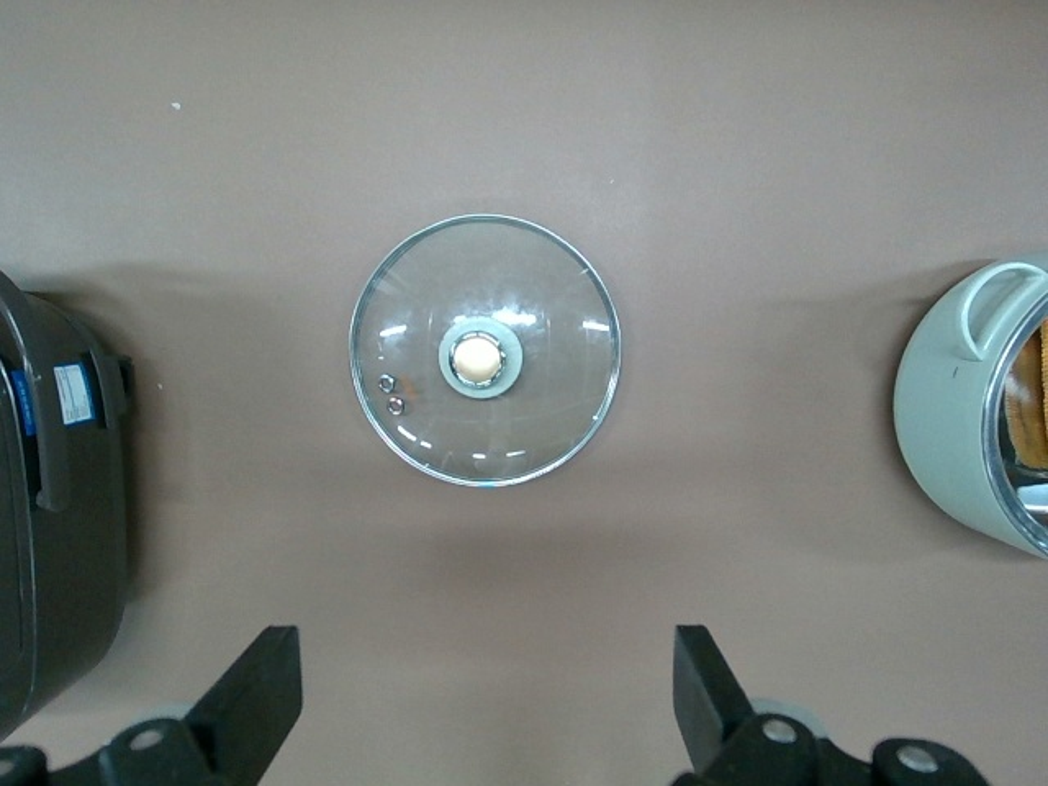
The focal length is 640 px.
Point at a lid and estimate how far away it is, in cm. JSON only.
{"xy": [485, 351], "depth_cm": 50.6}
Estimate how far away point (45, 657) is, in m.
0.462
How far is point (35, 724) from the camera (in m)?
0.618
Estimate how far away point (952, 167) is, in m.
0.539
